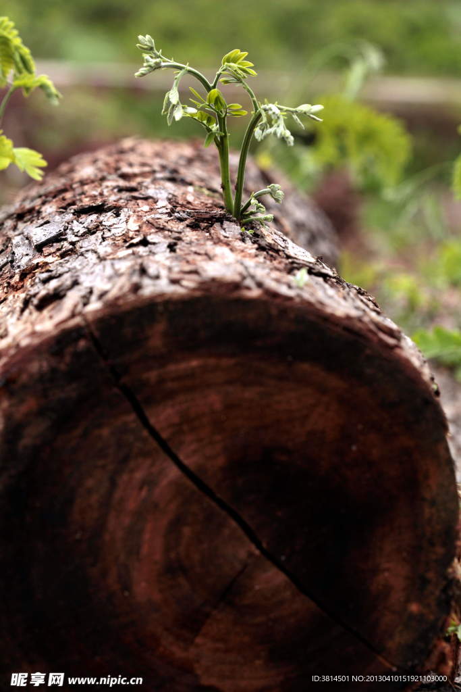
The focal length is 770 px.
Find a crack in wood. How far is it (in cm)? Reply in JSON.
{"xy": [219, 499], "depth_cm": 38.5}
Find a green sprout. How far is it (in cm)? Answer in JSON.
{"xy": [219, 121], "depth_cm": 41.1}
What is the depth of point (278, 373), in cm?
37.4
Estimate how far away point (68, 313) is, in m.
0.37
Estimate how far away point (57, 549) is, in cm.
37.6
